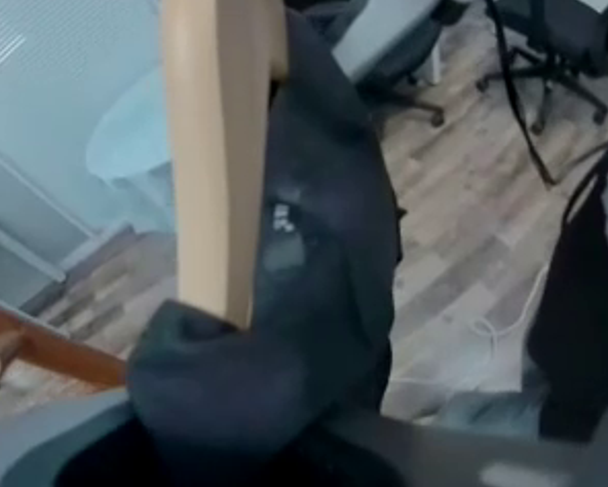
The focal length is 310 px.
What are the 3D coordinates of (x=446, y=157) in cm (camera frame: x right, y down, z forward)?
(68.3, -39.1, 148.4)

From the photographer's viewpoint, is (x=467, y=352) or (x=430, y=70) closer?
(x=467, y=352)

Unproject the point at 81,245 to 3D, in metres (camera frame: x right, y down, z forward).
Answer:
(-1.408, 0.018, 1.634)

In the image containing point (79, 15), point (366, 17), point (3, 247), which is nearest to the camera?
point (366, 17)

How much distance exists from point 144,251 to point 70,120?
0.841m

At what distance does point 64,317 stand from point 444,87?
262.8 cm

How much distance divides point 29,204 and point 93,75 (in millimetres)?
835

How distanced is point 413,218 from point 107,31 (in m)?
1.609

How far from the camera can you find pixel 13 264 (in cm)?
134.1

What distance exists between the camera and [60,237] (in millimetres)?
1507

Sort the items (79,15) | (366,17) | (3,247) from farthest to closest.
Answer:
1. (3,247)
2. (79,15)
3. (366,17)

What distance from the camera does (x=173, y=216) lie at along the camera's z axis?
911 millimetres

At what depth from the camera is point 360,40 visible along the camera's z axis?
0.436ft

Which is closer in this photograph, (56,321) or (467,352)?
(467,352)

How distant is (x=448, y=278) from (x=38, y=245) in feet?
7.106

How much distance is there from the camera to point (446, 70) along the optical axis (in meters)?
1.804

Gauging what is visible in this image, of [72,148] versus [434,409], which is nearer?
[434,409]

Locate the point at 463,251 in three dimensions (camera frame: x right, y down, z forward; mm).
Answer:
(622, 32, 1245)

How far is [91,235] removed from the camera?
1.633 m

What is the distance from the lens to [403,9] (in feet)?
0.411

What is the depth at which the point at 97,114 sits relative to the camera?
1.255m

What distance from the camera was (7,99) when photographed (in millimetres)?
912

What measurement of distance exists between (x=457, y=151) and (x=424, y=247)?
553mm
